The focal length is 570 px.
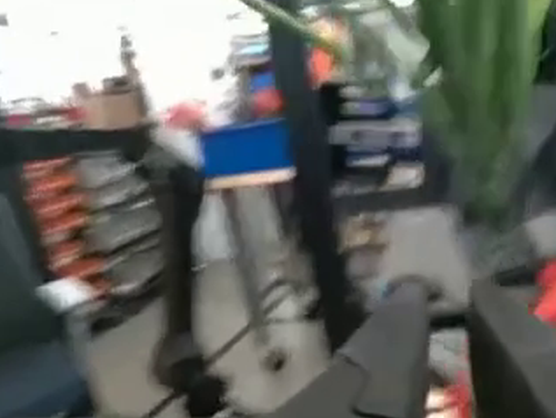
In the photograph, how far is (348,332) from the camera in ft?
2.21

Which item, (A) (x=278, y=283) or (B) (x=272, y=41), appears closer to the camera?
(B) (x=272, y=41)

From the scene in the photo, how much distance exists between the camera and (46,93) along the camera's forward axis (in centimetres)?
387.1

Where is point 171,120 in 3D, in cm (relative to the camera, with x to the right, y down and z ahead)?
(-43.6, -37.8, 255.7)

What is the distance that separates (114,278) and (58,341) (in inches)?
71.79

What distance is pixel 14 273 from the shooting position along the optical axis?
220.4 cm

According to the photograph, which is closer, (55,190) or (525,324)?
(525,324)

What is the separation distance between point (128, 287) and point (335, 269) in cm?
355.6

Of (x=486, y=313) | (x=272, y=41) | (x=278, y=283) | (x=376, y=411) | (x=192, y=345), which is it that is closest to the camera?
(x=376, y=411)

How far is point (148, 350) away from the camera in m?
3.39

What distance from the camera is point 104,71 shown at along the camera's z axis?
4035 millimetres

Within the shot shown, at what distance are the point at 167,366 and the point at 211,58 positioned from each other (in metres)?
3.85

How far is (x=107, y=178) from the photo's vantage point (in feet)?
13.31

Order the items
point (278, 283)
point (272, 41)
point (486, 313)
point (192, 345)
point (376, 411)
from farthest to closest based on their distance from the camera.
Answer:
point (278, 283), point (192, 345), point (272, 41), point (486, 313), point (376, 411)

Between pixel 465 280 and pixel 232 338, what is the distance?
2359 millimetres

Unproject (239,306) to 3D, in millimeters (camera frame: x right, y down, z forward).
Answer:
(-220, 611, 3673)

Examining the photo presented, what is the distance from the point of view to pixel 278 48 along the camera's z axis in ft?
2.04

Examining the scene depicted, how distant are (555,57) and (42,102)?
156.18 inches

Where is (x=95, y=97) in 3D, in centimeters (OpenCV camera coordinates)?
(-114.9, -72.5, 399.3)

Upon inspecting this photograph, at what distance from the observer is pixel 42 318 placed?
2.26 m

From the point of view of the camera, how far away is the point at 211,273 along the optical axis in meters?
4.50

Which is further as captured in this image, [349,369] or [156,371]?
[156,371]

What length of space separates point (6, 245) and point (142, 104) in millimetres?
2143
